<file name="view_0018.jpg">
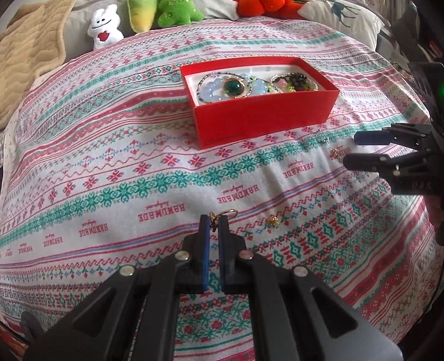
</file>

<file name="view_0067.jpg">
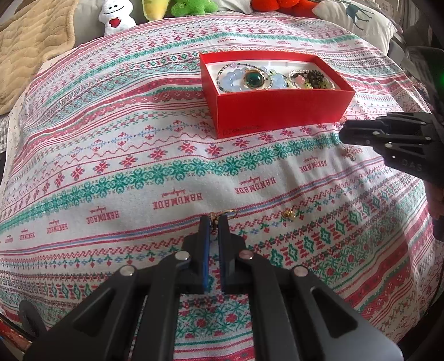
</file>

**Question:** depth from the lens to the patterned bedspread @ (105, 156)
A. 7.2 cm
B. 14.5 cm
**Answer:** B

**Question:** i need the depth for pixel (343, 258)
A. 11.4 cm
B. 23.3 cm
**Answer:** A

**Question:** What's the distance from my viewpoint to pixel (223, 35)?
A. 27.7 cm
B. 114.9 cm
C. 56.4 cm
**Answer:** A

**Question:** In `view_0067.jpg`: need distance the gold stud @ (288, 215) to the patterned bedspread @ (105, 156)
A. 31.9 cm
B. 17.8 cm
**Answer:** B

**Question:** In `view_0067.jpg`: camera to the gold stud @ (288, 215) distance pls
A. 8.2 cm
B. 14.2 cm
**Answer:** B

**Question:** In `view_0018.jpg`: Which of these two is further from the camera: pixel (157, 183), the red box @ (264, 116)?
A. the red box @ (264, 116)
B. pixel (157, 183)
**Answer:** A

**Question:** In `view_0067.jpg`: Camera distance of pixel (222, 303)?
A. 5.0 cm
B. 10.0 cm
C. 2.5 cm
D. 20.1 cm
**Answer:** B

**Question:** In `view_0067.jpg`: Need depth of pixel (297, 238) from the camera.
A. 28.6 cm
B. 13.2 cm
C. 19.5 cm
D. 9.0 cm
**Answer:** B

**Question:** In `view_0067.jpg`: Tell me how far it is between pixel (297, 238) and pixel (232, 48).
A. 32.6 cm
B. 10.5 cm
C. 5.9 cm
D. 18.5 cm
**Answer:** A

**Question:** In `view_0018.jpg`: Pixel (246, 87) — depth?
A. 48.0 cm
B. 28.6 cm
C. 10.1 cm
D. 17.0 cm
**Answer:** D

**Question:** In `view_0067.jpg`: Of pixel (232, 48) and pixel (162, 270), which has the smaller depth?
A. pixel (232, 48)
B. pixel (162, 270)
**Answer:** B

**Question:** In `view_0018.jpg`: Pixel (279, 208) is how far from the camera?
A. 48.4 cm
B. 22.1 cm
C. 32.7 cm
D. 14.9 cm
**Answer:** D

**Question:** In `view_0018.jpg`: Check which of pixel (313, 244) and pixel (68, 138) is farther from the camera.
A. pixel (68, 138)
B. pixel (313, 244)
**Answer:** A

